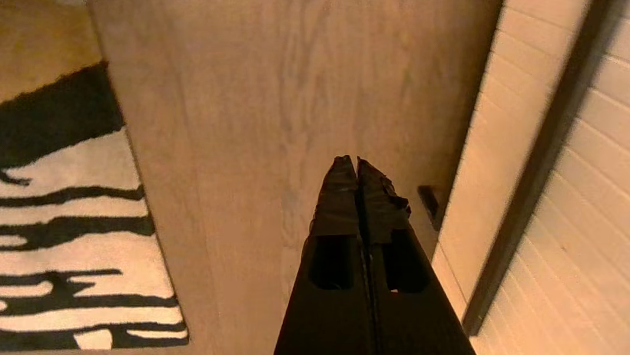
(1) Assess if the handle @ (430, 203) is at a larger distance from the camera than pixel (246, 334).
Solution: Nope.
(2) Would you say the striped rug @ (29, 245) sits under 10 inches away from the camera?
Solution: Nope.
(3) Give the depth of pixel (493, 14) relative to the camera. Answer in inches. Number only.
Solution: 19.1
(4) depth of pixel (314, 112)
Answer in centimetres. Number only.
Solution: 54.3
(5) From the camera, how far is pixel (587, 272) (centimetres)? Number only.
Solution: 25.1
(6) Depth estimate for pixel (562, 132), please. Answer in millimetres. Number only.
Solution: 271
